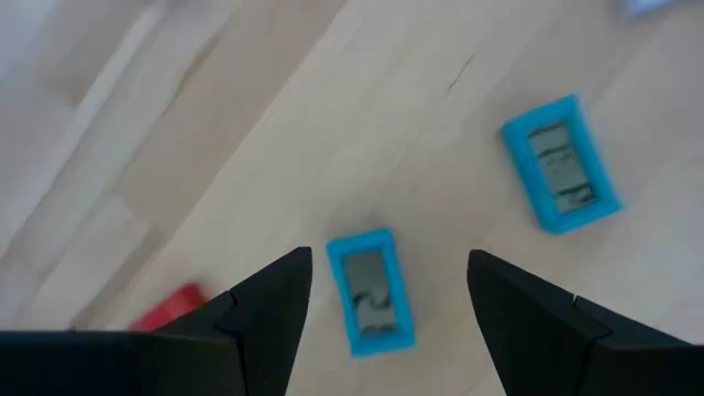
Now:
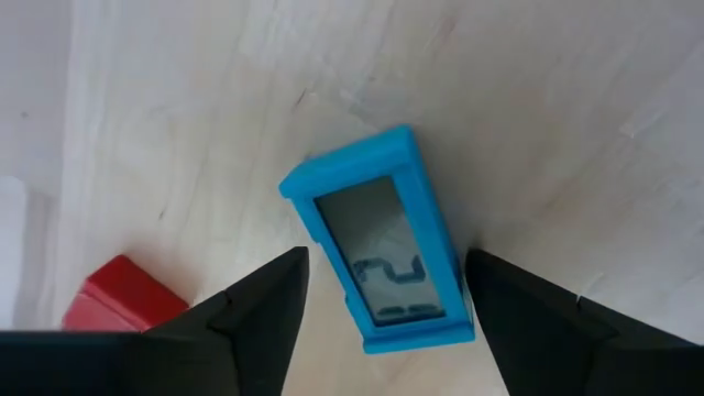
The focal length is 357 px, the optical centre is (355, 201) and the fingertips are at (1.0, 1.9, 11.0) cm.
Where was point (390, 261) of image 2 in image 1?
[373, 296]
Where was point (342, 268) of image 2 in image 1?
[347, 299]
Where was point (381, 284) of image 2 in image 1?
[366, 310]
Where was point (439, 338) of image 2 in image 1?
[394, 344]
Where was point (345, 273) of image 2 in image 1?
[348, 302]
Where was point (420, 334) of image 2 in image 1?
[384, 343]
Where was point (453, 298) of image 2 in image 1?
[404, 320]
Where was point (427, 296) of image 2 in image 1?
[390, 319]
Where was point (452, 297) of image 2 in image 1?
[404, 319]
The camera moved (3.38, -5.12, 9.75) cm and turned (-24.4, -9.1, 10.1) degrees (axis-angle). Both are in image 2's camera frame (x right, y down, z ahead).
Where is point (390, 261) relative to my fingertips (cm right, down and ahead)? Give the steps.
Match in image 1: (373, 296)
Lens distortion: small
With the camera's turn undone = (373, 296) rotated by (24.4, 9.1, -10.1) degrees = (434, 132)
Parallax in y = 132 - 261 = -129 px
Pixels from centre = 132 - 201 = -69 px
Depth = (focal length × move down - pixels from centre × move ahead) / parallax = (357 × (-5.12) - (-69) × 9.75) / (-129) = (-1827.84 - (-672.75)) / (-129) = -1155.09 / (-129) = 9.0 cm
Right of the camera = (x - centre x) × depth / focal length = (390 - 355) × 9.0 / 357 = 0.9 cm
Down from the camera = (y - centre y) × depth / focal length = (261 - 201) × 9.0 / 357 = 1.5 cm
Offset = (right, down, depth) - fingertips = (0.9, 1.5, 9.0) - (1.0, 1.9, 11.0) = (-0.1, -0.4, -2.0) cm
Between the fingers? maybe
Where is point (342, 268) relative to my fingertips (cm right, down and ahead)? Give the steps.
Match in image 1: (347, 299)
Lens distortion: small
With the camera's turn undone = (347, 299) rotated by (24.4, 9.1, -10.1) degrees = (408, 140)
Parallax in y = 140 - 268 = -128 px
Pixels from centre = 140 - 201 = -61 px
Depth = (focal length × move down - pixels from centre × move ahead) / parallax = (357 × (-5.12) - (-61) × 9.75) / (-128) = (-1827.84 - (-594.75)) / (-128) = -1233.09 / (-128) = 9.6 cm
Right of the camera = (x - centre x) × depth / focal length = (342 - 355) × 9.6 / 357 = -0.3 cm
Down from the camera = (y - centre y) × depth / focal length = (268 - 201) × 9.6 / 357 = 1.8 cm
Offset = (right, down, depth) - fingertips = (-0.3, 1.8, 9.6) - (1.0, 1.9, 11.0) = (-1.3, -0.1, -1.4) cm
Between the fingers? yes
